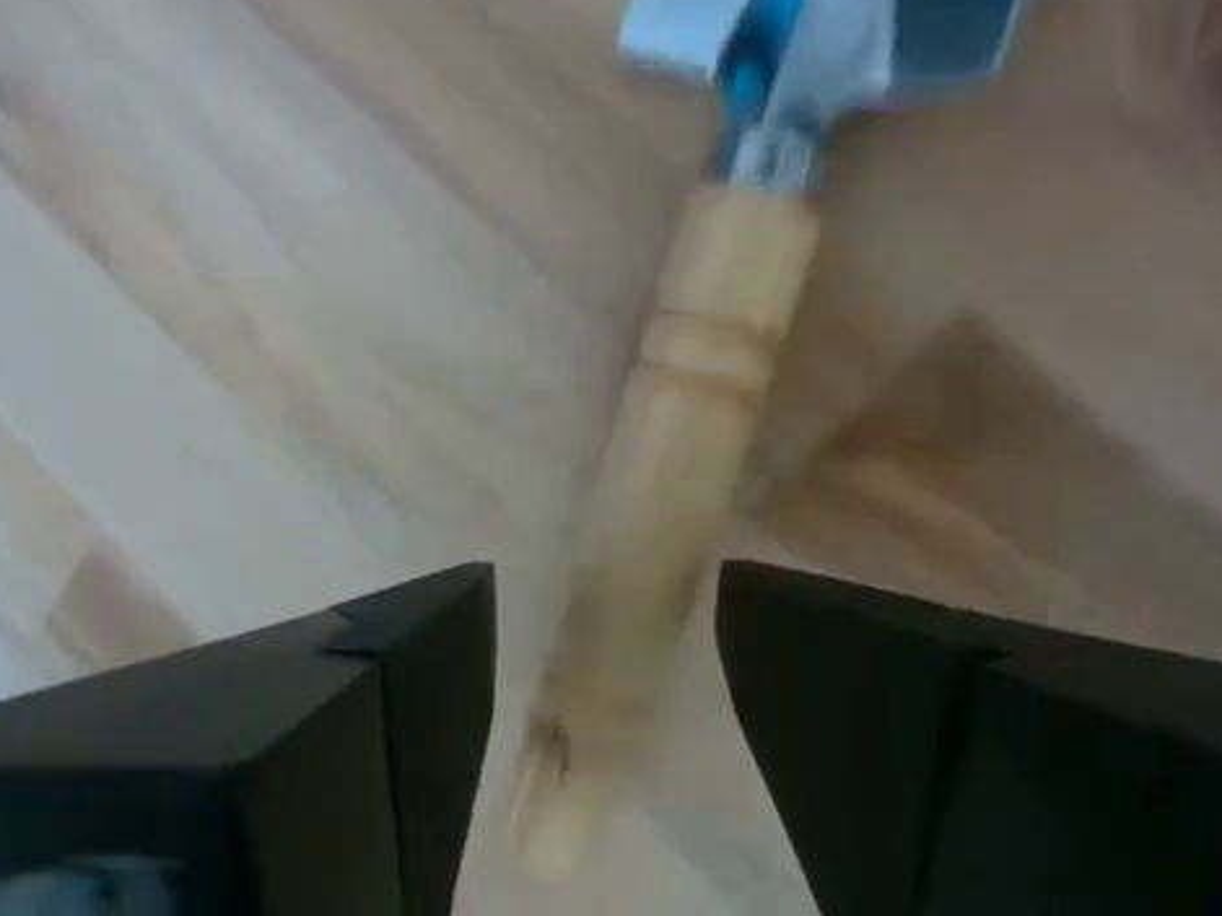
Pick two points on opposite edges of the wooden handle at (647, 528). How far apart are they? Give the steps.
Physical size ≈ 1.7 cm
Endpoints: (593, 510), (712, 550)
Size in the image = √((712 − 593)² + (550 − 510)²) = 126 px
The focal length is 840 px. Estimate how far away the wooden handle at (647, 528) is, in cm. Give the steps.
Depth = focal length × physical size / size in the image = 840 × 1.7 / 126 = 11.3 cm
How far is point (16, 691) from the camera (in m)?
0.185
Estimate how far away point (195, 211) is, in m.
0.146
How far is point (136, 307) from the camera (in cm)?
15.5
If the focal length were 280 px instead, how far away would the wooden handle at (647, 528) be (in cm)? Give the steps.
Depth = focal length × physical size / size in the image = 280 × 1.7 / 126 = 3.8 cm
